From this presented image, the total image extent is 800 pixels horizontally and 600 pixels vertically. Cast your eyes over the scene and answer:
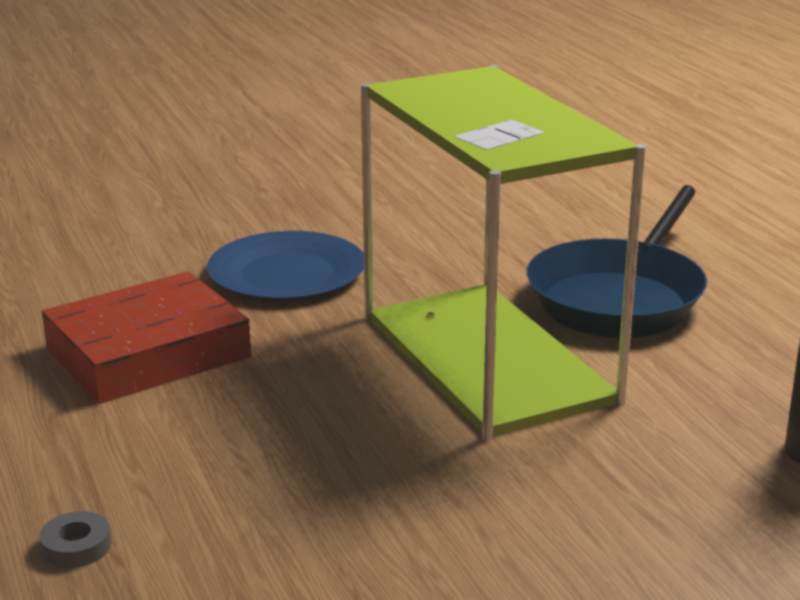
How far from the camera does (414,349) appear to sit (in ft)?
5.646

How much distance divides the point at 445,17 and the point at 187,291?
1601 mm

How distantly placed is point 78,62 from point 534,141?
5.372 feet

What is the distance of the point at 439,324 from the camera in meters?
1.781

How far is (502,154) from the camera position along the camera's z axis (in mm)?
1465

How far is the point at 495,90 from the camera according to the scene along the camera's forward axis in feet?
5.453

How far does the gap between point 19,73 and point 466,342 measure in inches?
57.94

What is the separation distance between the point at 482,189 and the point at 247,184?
0.385 meters

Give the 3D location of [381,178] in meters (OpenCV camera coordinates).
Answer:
(-0.031, -0.201, 2.283)

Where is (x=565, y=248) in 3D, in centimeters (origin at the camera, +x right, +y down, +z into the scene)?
(23.2, -7.2, 193.4)

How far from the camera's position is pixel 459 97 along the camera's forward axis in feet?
5.376

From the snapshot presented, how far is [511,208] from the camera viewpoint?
2.166 metres

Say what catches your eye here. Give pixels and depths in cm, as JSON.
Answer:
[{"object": "pan", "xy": [602, 278], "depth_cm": 192.7}, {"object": "box", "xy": [146, 335], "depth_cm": 166.9}]

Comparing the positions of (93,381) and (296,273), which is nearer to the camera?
(93,381)

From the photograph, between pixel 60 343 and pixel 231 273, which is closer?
pixel 60 343

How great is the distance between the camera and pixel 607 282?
1.915 metres

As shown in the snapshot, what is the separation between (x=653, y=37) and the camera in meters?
3.037

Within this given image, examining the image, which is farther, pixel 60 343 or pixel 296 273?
pixel 296 273
